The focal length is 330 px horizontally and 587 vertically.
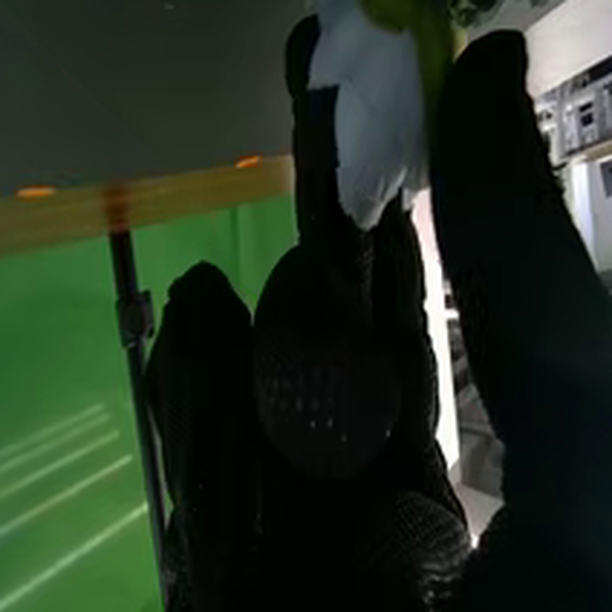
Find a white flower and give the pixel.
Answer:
(373,114)

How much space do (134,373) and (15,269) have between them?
0.894 m

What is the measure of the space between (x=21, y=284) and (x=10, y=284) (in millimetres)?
25

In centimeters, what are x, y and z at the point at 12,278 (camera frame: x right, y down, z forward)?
(-86.0, -4.5, 94.8)

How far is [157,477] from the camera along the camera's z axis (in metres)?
0.372

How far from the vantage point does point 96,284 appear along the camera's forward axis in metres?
1.088

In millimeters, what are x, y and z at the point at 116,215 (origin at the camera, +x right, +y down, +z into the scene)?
(-181, -49, 310)

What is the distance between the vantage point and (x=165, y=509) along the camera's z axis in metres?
0.378

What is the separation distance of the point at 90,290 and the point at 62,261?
3.65 inches

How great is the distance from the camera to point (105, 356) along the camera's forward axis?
3.587 feet

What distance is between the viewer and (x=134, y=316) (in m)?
0.360

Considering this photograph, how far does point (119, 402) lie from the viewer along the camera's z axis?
3.663 feet

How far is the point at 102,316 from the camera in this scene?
3.591 ft

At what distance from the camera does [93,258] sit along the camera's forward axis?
108.5 cm
